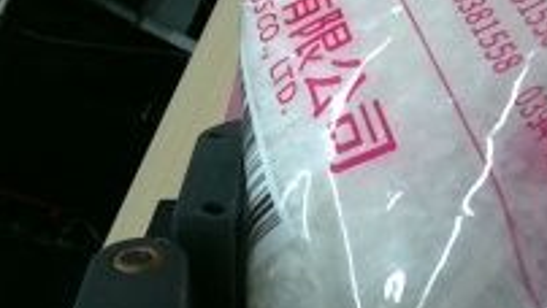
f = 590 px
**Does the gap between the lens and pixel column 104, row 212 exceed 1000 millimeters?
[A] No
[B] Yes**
B

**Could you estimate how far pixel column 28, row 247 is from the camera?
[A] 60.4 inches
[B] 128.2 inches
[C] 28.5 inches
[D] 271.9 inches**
A

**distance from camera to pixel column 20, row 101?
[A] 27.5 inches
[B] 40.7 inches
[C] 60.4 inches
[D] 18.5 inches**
C

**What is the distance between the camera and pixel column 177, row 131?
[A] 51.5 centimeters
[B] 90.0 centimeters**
A

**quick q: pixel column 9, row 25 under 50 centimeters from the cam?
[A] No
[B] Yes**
A

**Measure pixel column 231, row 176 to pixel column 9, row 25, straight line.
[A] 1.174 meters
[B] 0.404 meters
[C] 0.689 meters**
A

